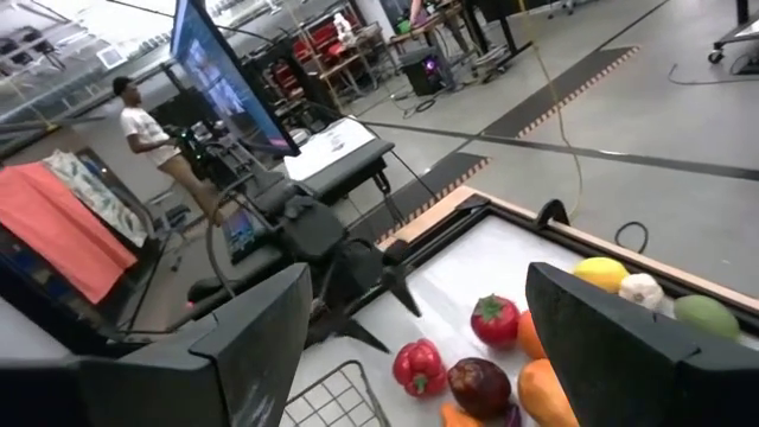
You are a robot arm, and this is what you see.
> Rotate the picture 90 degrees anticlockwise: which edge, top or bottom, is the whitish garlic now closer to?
Top.
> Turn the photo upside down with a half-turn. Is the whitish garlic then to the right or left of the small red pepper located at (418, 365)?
Left.
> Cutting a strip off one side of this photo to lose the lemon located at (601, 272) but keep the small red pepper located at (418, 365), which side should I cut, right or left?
Right.
